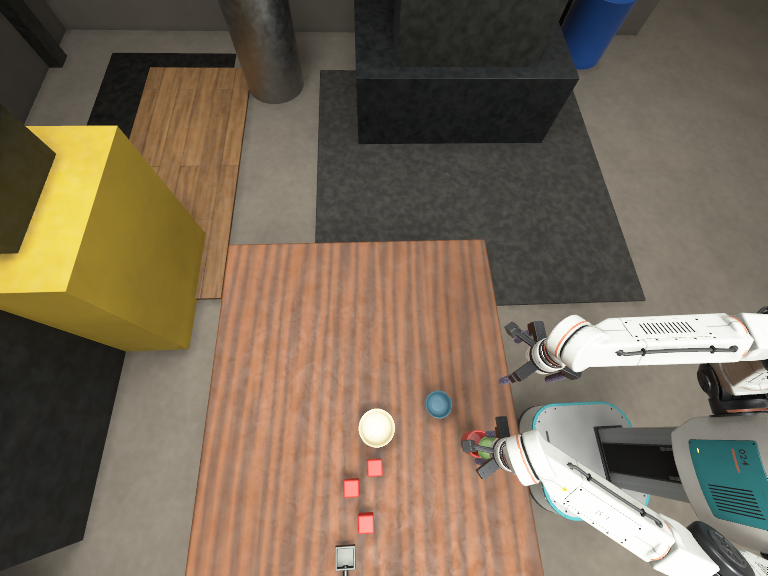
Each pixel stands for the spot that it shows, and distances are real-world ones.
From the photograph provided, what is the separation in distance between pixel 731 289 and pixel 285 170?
311.2cm

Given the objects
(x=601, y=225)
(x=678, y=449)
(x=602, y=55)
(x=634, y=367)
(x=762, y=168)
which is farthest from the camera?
(x=602, y=55)

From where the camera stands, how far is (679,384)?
2072mm

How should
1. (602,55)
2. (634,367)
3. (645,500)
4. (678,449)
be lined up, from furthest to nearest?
1. (602,55)
2. (634,367)
3. (645,500)
4. (678,449)

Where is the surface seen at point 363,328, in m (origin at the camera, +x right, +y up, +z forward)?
(-0.072, -0.143, 1.248)

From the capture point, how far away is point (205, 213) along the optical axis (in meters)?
2.35

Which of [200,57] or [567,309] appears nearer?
[567,309]

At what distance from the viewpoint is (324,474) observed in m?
1.07

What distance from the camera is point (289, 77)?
264.6 centimetres

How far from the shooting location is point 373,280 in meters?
1.32

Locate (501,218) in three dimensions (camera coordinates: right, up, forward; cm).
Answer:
(80.9, 47.9, 244.0)

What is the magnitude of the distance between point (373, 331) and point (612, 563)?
1724mm

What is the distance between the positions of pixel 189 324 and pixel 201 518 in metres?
1.27

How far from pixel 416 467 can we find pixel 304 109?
267.5 cm

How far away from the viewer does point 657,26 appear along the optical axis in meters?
3.35

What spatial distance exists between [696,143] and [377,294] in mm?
3138

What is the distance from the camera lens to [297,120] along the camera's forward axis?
8.948ft

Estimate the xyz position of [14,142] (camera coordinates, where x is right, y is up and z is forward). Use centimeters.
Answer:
(-130.1, 51.2, 124.7)

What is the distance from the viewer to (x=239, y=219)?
2.38 meters

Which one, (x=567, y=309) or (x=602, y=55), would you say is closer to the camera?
(x=567, y=309)

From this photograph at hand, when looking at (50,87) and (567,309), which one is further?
(50,87)

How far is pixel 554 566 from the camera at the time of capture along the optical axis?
67.45 inches

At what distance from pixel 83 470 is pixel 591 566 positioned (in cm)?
248.9
